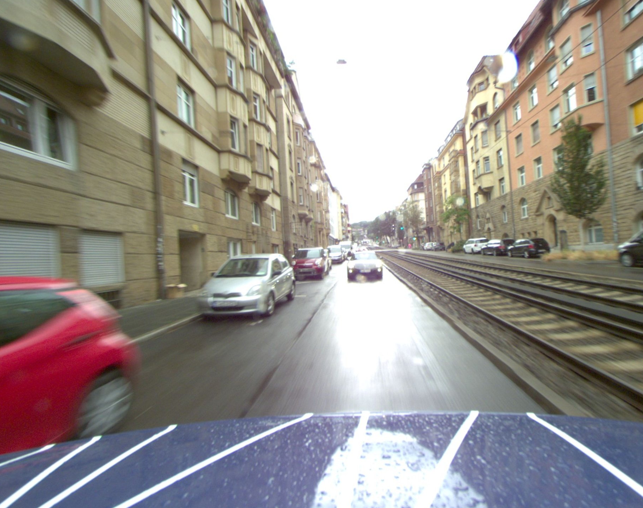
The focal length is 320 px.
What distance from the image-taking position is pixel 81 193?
8708 mm

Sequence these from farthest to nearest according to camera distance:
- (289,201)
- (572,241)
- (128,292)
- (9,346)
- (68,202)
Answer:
(289,201)
(572,241)
(128,292)
(68,202)
(9,346)

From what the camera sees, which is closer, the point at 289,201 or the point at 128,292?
the point at 128,292

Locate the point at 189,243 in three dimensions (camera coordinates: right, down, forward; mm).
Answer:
(-5502, -457, 14837)

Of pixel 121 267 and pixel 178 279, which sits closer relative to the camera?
pixel 121 267

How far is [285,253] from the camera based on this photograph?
101 ft

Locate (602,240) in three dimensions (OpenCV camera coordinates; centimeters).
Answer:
(1983, -93, 1999)

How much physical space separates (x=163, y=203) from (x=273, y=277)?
5.94 meters

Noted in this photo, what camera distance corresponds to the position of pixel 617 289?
7.77 m

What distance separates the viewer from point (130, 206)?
1032 cm

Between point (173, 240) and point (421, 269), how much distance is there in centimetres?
1398

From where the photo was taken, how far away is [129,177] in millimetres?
10343

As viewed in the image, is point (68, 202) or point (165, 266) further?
point (165, 266)

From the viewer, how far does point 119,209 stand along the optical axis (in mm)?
9942

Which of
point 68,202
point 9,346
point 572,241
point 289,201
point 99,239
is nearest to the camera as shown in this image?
point 9,346

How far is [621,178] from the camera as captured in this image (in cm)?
1746

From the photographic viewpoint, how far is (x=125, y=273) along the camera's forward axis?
9977 mm

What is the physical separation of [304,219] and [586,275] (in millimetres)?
29832

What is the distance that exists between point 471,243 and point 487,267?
16.7m

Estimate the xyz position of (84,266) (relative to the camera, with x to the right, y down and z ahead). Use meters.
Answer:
(-5.67, 0.29, 8.83)

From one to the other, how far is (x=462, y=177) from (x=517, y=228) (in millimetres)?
19544

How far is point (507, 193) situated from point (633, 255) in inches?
911

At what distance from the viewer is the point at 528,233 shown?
29136 mm
